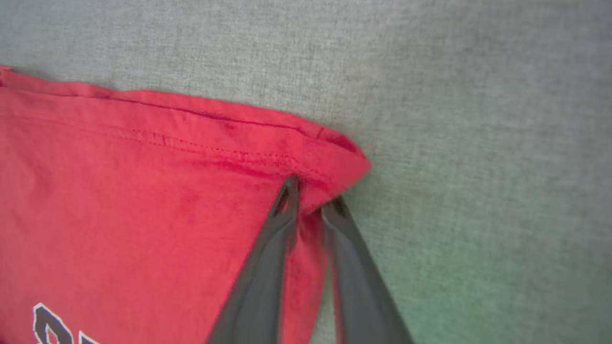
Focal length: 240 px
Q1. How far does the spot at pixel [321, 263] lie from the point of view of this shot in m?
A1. 0.095 m

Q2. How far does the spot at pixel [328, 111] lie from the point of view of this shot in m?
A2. 0.092 m

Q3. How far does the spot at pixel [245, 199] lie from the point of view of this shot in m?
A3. 0.102 m

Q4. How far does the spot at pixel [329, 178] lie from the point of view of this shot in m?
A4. 0.088 m

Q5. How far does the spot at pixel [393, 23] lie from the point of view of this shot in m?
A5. 0.085 m

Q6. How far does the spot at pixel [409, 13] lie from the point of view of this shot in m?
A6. 0.083 m

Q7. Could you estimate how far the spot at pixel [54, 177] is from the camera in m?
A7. 0.127 m

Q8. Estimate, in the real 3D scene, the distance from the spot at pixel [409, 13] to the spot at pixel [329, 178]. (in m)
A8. 0.066 m

